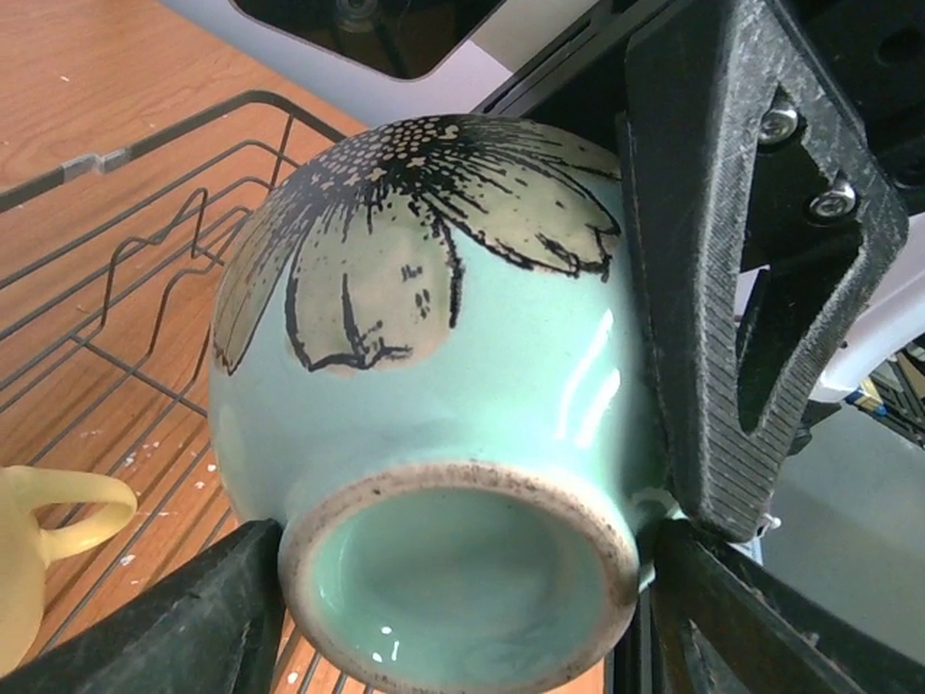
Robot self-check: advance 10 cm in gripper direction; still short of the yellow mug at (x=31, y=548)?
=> nope
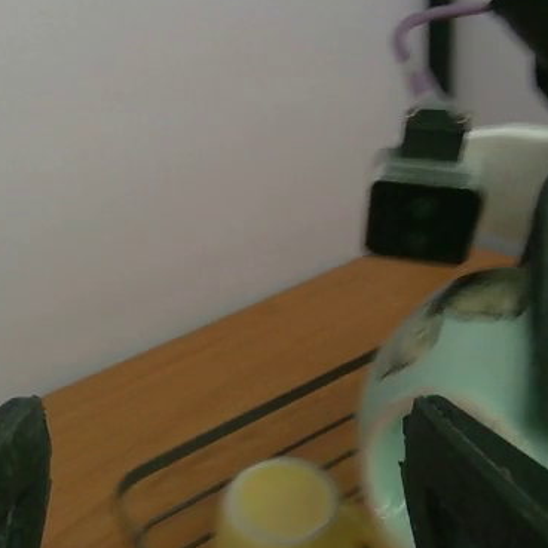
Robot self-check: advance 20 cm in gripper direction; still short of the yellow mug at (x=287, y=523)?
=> nope
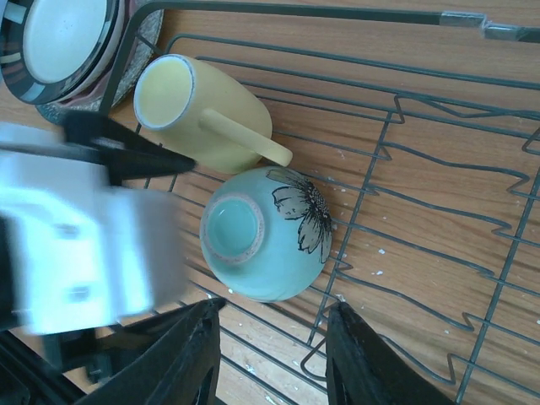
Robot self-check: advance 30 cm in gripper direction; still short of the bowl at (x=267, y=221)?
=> nope
